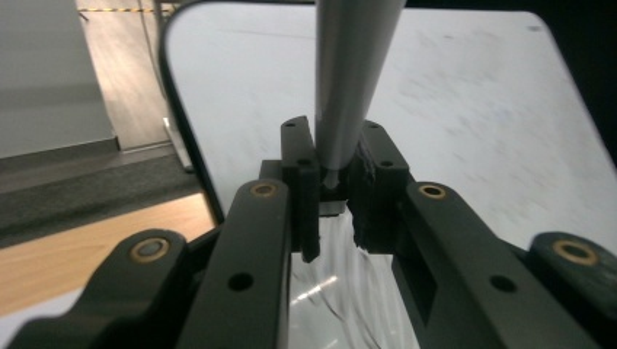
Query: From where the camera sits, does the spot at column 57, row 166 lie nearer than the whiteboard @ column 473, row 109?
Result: no
